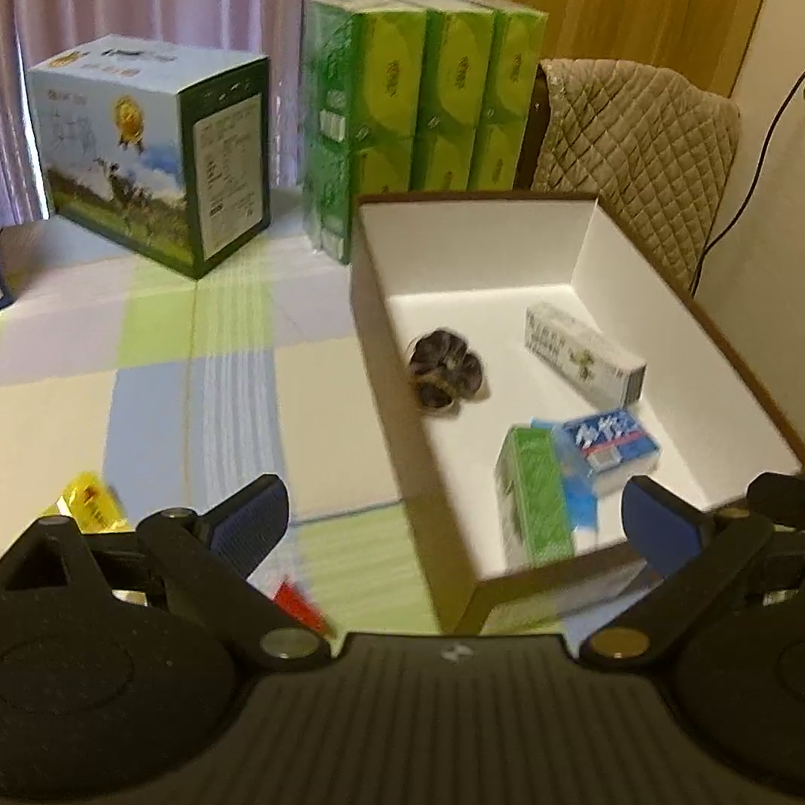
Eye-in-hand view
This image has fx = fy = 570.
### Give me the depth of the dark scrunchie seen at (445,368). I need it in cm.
I'd estimate 44 cm.

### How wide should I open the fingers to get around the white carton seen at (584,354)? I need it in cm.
Probably around 5 cm.

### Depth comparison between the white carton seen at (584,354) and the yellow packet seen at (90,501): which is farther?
Probably the white carton.

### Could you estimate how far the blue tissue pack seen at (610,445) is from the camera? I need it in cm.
Looks like 41 cm.

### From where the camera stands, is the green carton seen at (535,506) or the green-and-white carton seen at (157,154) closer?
The nearer one is the green carton.

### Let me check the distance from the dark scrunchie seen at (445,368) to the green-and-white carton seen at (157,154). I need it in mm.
Looks like 317 mm.

